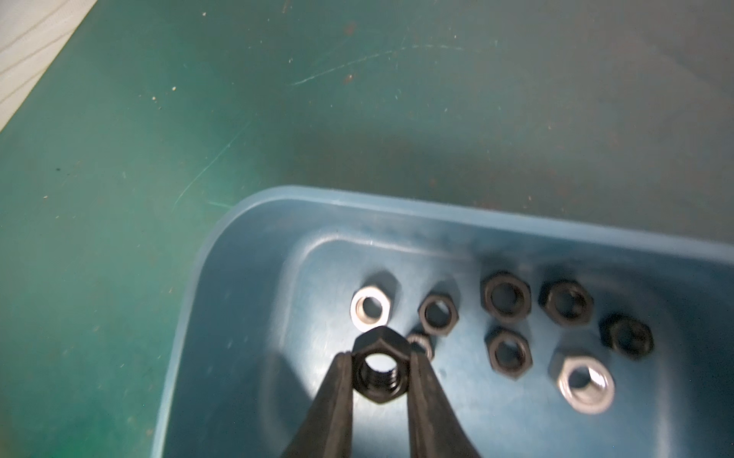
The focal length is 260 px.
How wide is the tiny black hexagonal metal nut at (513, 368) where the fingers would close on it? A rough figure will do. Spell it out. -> Two centimetres
